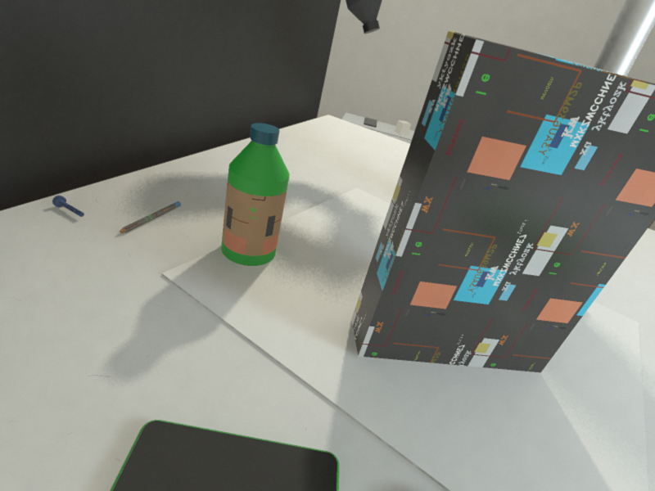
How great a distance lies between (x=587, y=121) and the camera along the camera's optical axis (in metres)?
0.280

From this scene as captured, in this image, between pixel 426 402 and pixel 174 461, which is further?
pixel 426 402

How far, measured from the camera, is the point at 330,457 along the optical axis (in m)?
0.296

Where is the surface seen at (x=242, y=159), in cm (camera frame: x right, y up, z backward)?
(-9.0, 9.1, -42.5)

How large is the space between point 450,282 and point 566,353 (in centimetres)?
22.9

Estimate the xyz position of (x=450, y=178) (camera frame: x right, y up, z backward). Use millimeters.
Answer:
(91, 49, -296)

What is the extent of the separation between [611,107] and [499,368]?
0.267 m

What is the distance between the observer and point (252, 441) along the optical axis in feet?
0.961

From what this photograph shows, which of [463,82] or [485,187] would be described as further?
[485,187]

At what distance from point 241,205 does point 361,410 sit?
240 mm

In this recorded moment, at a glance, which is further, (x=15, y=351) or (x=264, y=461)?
(x=15, y=351)

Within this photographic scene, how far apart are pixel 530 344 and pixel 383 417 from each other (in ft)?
0.574

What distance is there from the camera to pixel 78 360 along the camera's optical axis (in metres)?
0.326

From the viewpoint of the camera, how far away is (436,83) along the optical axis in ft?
0.971

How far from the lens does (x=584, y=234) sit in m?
0.334

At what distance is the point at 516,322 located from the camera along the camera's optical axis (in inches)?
15.16

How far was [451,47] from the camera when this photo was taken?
27.9 cm
